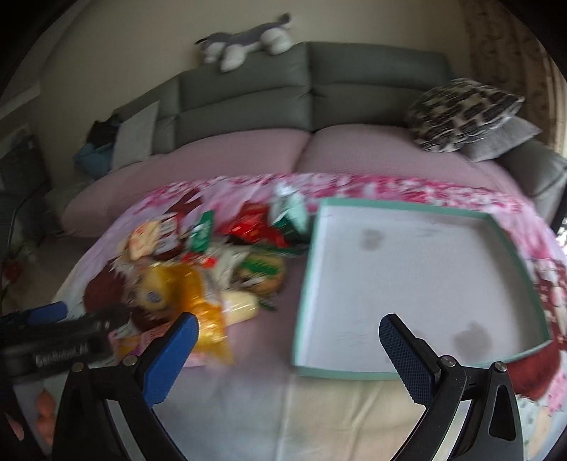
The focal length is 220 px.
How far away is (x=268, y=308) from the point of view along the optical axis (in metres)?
0.21

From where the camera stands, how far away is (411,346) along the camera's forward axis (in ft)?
0.24

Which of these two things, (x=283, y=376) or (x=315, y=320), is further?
(x=315, y=320)

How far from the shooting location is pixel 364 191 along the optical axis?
0.35 metres

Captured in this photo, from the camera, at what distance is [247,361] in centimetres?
17.6

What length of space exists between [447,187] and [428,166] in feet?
0.34

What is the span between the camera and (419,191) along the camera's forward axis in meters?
0.34

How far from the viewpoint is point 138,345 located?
0.512 feet

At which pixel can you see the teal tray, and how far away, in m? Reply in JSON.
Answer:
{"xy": [307, 284], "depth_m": 0.195}

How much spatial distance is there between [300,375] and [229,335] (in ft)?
0.26

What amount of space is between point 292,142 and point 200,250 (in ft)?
2.06

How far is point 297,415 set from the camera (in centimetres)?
13.4

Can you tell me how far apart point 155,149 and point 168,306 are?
1239 mm

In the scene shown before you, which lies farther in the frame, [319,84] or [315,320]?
[319,84]

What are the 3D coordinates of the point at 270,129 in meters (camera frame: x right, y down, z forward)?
(-0.075, -0.537, 0.866)

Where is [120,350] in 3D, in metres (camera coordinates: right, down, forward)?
(-0.168, 0.100, 0.154)

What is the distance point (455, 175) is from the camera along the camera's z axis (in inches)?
15.40
